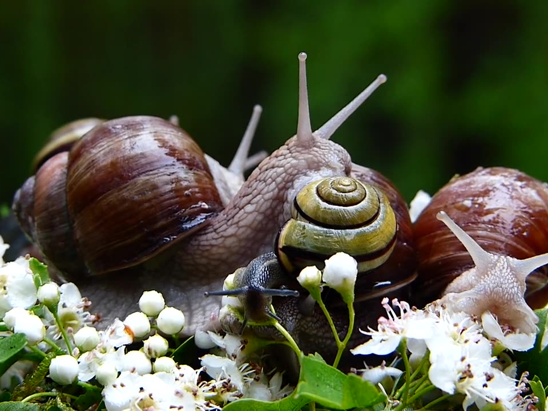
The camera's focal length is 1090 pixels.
Which one is closer up, the glossy wet shell at 495,229 or the flower cluster at 452,351? Tell me briefly.
The flower cluster.

To grasp the spiral shell at 117,197, what opening width is needed? Tell me briefly.
0.041 meters wide.

